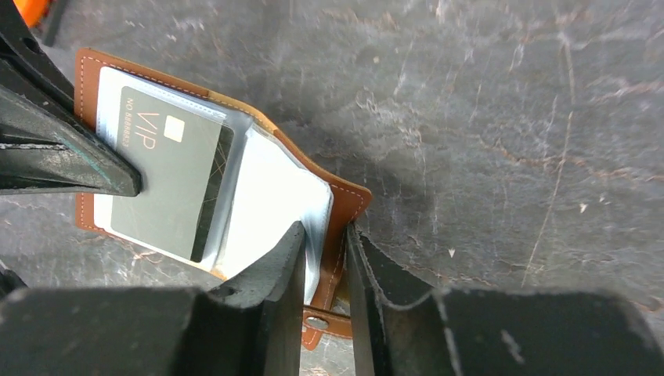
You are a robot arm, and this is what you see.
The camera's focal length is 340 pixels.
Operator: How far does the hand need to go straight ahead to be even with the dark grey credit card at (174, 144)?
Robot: 3.7cm
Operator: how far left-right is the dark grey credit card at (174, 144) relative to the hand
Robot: 7.3cm to the left
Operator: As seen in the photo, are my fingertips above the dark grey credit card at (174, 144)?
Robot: No
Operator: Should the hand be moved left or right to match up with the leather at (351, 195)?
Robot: Right
